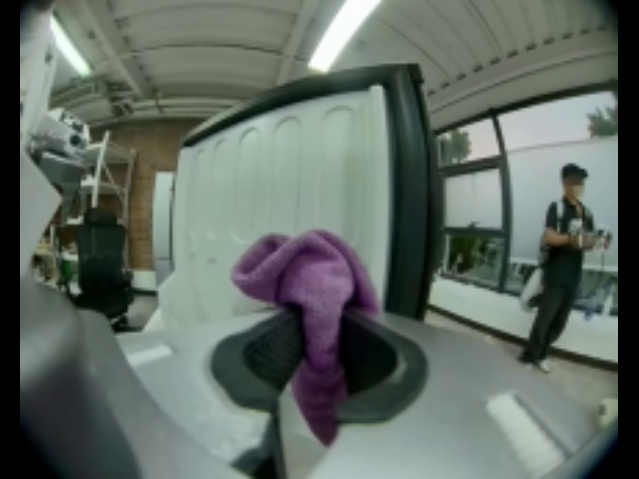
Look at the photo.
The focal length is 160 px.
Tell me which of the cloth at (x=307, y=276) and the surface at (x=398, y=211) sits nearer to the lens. The cloth at (x=307, y=276)
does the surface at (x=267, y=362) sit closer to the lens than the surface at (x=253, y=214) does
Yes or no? Yes
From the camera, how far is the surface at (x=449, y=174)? 158.4 centimeters
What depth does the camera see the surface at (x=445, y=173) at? 162.8 centimeters
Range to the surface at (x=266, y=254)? 10.7 centimeters
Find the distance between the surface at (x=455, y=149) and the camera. 148.0 centimeters
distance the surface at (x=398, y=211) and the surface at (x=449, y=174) 231.9 centimeters
